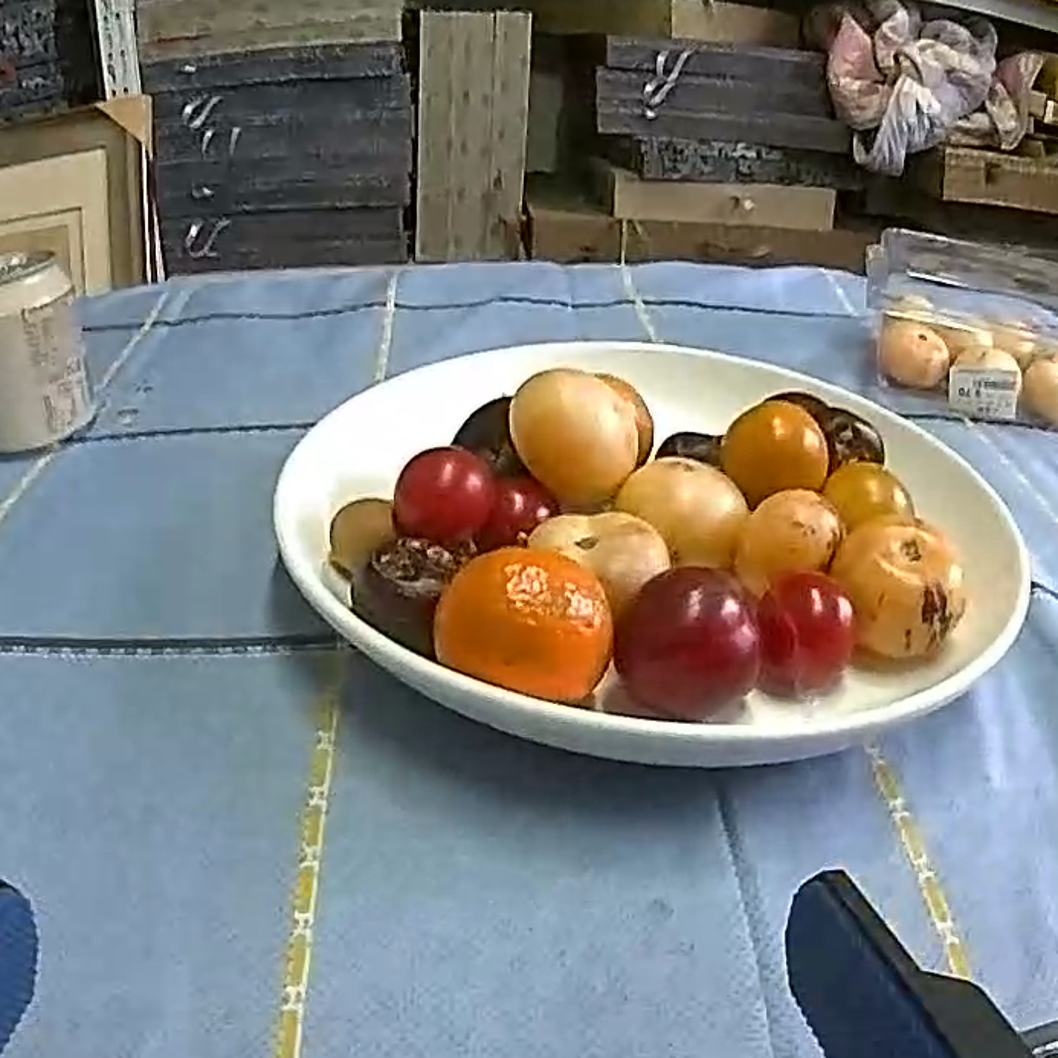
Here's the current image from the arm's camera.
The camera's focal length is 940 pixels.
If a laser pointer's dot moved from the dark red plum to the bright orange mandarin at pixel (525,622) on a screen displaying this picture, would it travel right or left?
left
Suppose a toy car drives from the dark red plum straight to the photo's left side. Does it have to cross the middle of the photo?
yes
